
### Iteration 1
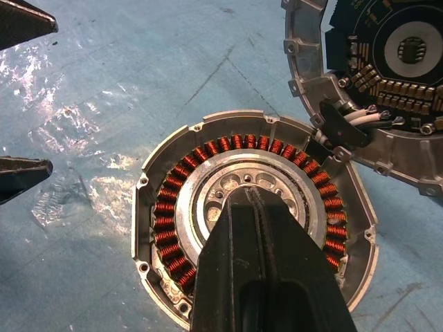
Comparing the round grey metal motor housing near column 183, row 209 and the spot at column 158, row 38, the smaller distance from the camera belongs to the round grey metal motor housing near column 183, row 209.
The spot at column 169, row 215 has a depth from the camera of 11.4 cm.
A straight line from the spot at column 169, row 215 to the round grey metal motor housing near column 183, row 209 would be 0.7 cm long.
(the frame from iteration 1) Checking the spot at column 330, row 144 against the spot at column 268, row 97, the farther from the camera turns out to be the spot at column 268, row 97.

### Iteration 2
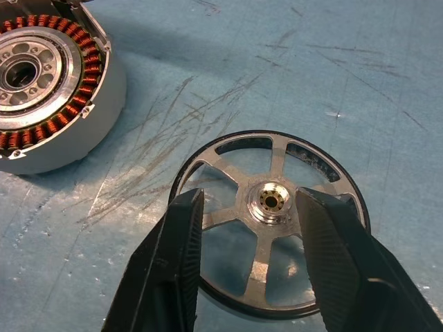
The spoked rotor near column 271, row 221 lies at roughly 11.5 cm from the camera.
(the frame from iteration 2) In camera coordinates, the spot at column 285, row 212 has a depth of 11.6 cm.

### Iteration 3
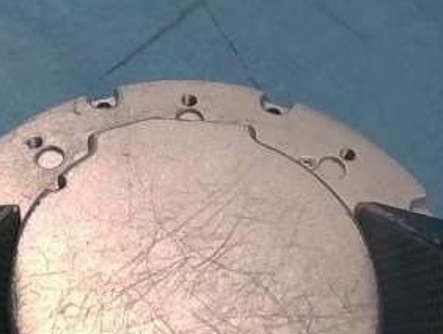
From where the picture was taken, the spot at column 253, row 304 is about 9.4 cm away.
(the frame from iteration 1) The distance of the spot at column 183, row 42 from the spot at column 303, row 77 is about 12.4 cm.
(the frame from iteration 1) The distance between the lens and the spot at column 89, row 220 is 14.0 cm.
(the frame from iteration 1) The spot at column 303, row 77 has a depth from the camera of 11.6 cm.
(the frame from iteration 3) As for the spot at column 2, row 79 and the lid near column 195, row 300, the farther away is the spot at column 2, row 79.
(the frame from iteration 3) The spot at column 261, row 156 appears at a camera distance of 11.3 cm.
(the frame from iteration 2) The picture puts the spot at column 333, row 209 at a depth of 7.6 cm.
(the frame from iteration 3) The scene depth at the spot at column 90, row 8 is 19.1 cm.
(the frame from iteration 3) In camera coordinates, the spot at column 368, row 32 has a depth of 21.8 cm.
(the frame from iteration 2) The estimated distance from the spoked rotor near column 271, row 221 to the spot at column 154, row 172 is 7.1 cm.
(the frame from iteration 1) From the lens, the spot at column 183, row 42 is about 20.6 cm away.
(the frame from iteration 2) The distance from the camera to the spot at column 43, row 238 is 14.2 cm.
